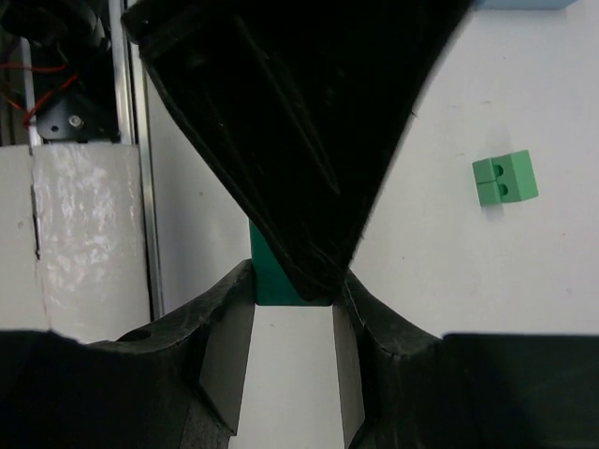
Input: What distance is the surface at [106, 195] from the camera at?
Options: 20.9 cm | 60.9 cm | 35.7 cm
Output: 35.7 cm
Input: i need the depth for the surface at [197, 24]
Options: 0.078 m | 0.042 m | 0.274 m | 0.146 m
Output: 0.078 m
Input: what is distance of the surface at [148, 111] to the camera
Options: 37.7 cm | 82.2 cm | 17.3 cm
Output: 37.7 cm
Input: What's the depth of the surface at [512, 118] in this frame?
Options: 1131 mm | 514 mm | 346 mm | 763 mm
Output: 514 mm
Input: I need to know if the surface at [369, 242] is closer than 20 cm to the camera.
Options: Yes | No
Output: No
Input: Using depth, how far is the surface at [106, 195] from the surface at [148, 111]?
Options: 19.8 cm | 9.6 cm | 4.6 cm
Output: 9.6 cm
